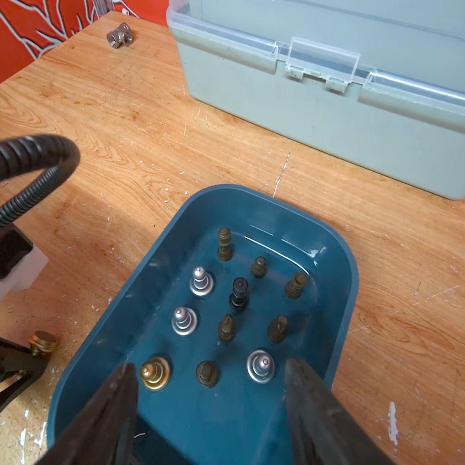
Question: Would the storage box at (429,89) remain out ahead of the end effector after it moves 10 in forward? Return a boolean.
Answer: false

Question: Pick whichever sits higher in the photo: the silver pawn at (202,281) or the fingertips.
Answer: The silver pawn at (202,281) is higher in the photo.

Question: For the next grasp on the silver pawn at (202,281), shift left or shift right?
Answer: Hmm, left.

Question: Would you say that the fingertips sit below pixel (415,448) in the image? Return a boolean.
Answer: False.

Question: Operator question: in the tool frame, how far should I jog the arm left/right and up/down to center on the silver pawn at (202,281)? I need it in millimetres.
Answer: The alignment correction needed for the silver pawn at (202,281) in the gripper's own frame is 11 mm to the left and 78 mm down.

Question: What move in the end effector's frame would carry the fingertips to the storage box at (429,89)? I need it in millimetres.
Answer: It's 196 mm to the right, 86 mm up and 201 mm forward.

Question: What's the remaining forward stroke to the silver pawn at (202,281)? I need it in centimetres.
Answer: Still 15.2 cm.

